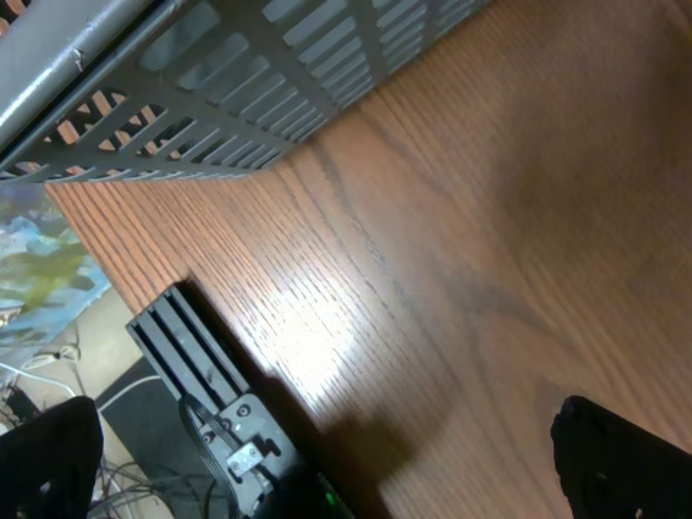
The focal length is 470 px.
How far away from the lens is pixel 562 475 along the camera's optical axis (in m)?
0.096

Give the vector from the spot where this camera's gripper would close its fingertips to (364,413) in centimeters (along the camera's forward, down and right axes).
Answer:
(26.6, 8.4, 1.9)

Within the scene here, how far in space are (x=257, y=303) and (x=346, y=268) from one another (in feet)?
0.254

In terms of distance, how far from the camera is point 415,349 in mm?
352

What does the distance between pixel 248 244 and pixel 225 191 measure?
0.047 m

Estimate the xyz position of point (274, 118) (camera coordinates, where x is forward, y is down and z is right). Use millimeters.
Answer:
(244, -74, -38)

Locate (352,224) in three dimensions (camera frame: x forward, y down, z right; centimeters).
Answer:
(35.4, -2.7, 0.4)

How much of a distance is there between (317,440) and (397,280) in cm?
14.1

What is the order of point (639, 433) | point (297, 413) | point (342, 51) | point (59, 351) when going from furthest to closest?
1. point (59, 351)
2. point (297, 413)
3. point (342, 51)
4. point (639, 433)

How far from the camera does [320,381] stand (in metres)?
0.365

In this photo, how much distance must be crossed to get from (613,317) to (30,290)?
0.755 meters

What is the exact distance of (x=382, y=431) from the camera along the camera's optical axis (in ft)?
1.178

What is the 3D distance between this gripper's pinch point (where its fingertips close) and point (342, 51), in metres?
0.172

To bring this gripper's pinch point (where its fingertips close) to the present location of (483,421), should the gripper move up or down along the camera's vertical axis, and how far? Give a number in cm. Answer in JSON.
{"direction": "down", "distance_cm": 8.5}

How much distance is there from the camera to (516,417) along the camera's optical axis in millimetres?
343

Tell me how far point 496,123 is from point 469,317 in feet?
0.458

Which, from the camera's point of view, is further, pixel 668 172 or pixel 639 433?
pixel 668 172

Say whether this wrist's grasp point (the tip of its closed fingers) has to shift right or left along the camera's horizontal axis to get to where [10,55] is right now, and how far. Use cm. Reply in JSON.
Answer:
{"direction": "left", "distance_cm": 6.2}

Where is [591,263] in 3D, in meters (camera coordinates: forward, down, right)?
(0.330, 0.002, 0.168)

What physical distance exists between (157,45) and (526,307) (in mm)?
296

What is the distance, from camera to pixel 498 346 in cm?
34.3

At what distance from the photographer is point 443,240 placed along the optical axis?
345mm

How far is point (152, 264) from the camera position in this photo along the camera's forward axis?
1.262ft

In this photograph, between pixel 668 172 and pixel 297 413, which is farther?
pixel 297 413

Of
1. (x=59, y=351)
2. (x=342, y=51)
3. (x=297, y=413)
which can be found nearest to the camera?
(x=342, y=51)

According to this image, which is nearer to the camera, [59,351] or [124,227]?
[124,227]

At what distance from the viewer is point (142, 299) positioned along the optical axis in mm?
384
